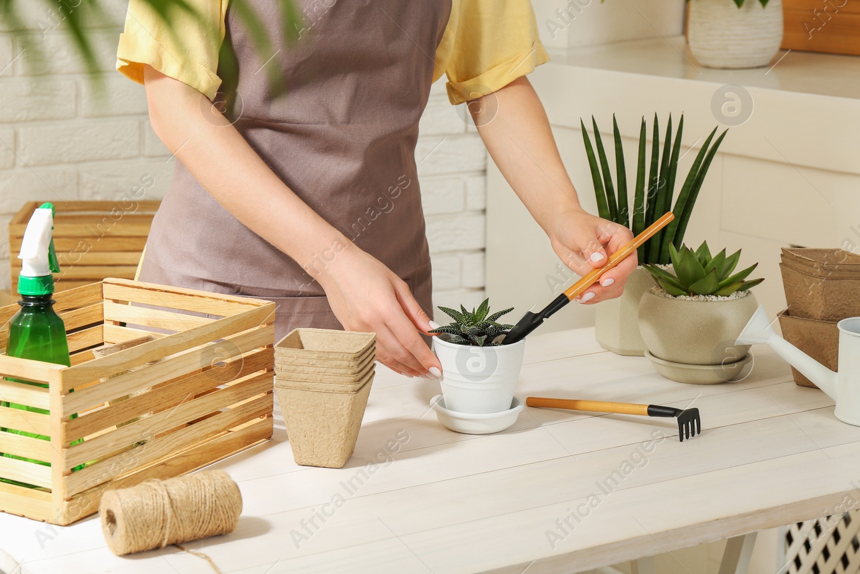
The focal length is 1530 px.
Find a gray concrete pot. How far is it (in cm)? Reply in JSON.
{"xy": [695, 328], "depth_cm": 167.7}
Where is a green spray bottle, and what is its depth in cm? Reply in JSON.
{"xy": [36, 311], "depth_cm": 141.6}
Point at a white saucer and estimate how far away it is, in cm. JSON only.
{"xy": [476, 419], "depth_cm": 152.9}
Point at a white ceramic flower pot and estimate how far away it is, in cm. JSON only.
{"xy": [478, 375], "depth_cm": 152.4}
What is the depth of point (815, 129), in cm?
223.7
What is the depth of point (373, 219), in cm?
192.4
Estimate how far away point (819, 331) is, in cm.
168.1
